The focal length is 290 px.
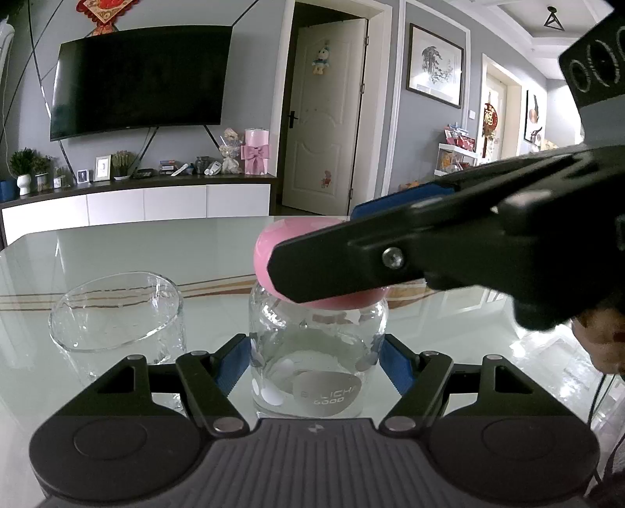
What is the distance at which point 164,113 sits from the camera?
1320 mm

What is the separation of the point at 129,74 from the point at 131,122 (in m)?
0.305

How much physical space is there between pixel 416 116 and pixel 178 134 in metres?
1.662

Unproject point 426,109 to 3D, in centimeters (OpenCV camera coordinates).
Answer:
(84.2, -123.4, 185.8)

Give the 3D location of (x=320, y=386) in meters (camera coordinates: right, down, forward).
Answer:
(0.002, 0.049, 0.118)

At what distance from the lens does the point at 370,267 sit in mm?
77

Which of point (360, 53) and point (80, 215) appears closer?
point (80, 215)

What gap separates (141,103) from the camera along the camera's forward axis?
1.237 meters

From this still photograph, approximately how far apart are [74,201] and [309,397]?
1.657 metres

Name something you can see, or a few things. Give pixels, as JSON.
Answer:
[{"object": "clear glass bottle", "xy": [316, 351]}, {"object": "cap", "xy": [288, 232]}, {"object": "glass table", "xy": [156, 250]}, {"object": "empty clear glass cup", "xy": [117, 312]}]

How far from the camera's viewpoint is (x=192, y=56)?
1.221 m

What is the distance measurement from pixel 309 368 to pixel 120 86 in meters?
1.867

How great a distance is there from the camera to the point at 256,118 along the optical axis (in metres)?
1.620

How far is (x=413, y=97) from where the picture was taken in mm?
1789

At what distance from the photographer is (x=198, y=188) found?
137.5 cm

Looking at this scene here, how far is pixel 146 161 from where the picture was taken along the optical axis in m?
1.484

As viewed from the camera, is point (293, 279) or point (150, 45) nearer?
point (293, 279)

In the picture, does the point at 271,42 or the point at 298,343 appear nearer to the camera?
the point at 298,343
